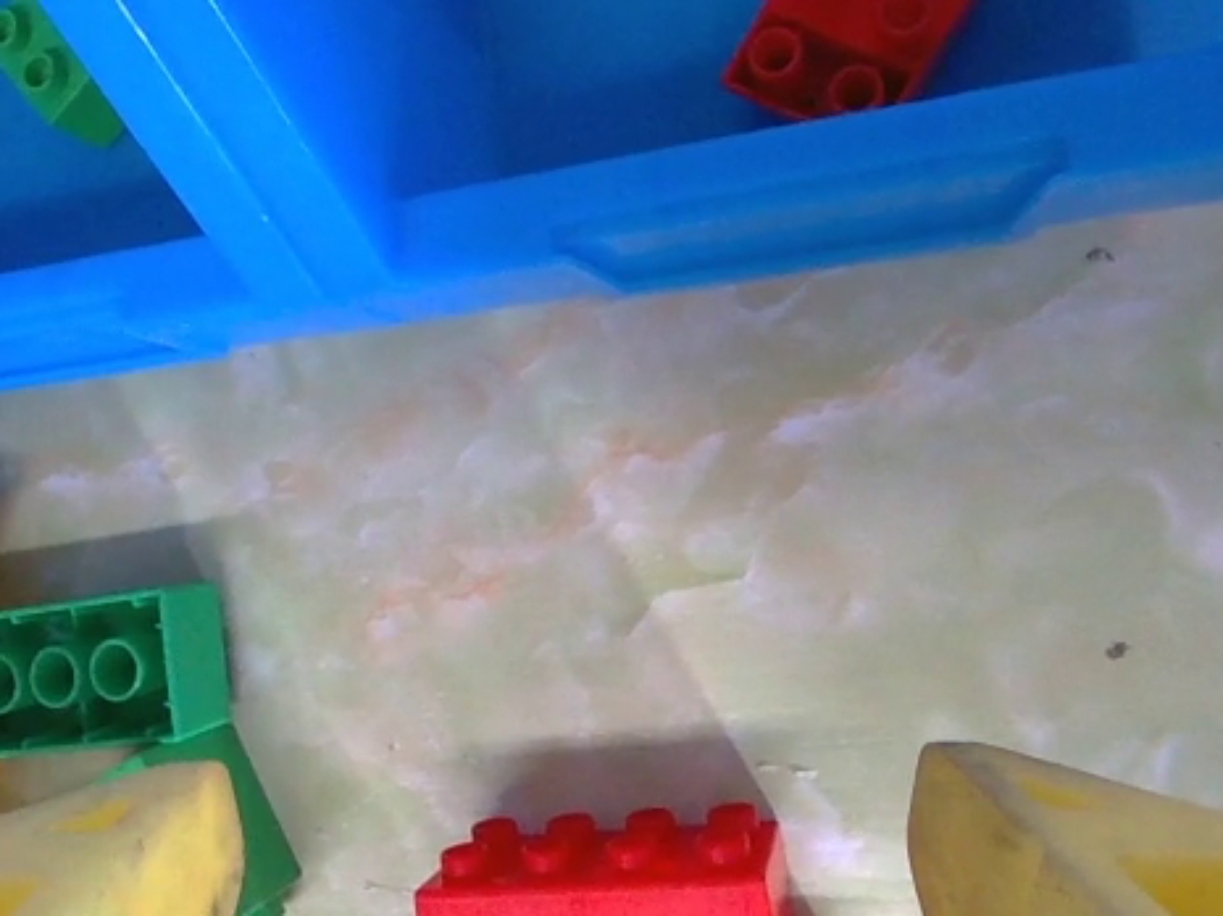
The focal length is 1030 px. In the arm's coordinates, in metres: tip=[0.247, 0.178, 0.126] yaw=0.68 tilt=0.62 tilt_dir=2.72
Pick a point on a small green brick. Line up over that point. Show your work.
Small green brick: pixel (269, 862)
Where the gripper would land: (752, 643)
Error right in the picture: about -0.104 m
Error up in the picture: about -0.048 m
Picture right, in the arm's axes = (cos(yaw), sin(yaw)) = (cos(0.68), sin(0.68)) = (0.778, 0.629)
Picture up, in the arm's axes = (-sin(yaw), cos(yaw)) = (-0.629, 0.778)
Move = error right * picture right + error up * picture up = -0.104 * (0.778, 0.629) + (-0.048) * (-0.629, 0.778) = (-0.051, -0.103) m
New position = tip + move = (0.247, 0.178) + (-0.051, -0.103) = (0.196, 0.075) m
Distance to move = sqrt((-0.051)^2 + (-0.103)^2) = 0.115 m
Lined up already (within 0.02 m)? 0.115 >= 0.02, so no
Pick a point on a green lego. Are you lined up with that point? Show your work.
Green lego: pixel (24, 43)
Where the gripper would land: (752, 643)
Error right in the picture: about -0.156 m
Error up in the picture: about 0.136 m
Picture right, in the arm's axes = (cos(yaw), sin(yaw)) = (cos(0.68), sin(0.68)) = (0.778, 0.629)
Picture up, in the arm's axes = (-sin(yaw), cos(yaw)) = (-0.629, 0.778)
Move = error right * picture right + error up * picture up = -0.156 * (0.778, 0.629) + 0.136 * (-0.629, 0.778) = (-0.207, 0.008) m
New position = tip + move = (0.247, 0.178) + (-0.207, 0.008) = (0.040, 0.186) m
Distance to move = sqrt((-0.207)^2 + 0.008^2) = 0.207 m
Lined up (within 0.02 m)? 0.207 >= 0.02, so no
